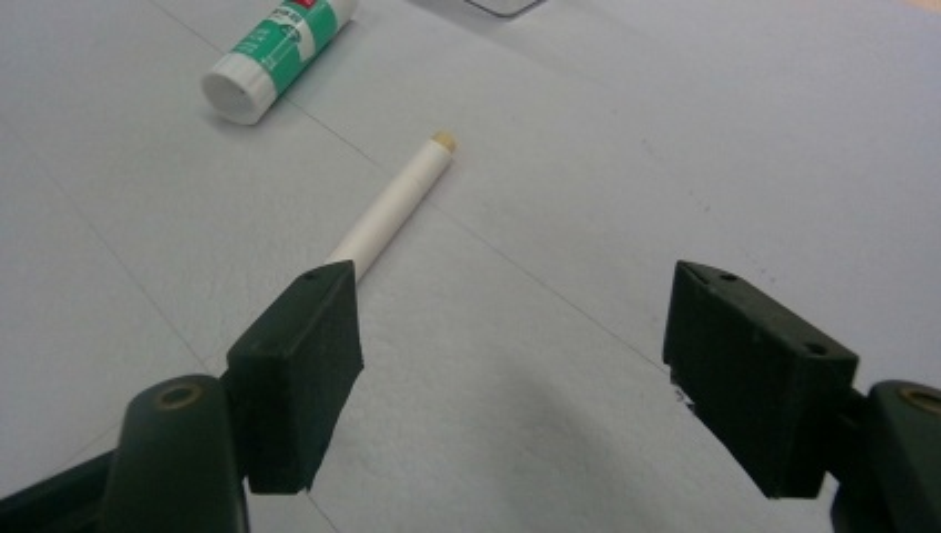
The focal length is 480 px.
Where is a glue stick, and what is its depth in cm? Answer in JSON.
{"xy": [256, 72], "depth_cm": 19.3}
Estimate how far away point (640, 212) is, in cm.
18.3
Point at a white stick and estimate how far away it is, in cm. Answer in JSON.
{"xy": [360, 247], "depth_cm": 15.6}
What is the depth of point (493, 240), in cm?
17.3
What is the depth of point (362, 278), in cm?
16.3
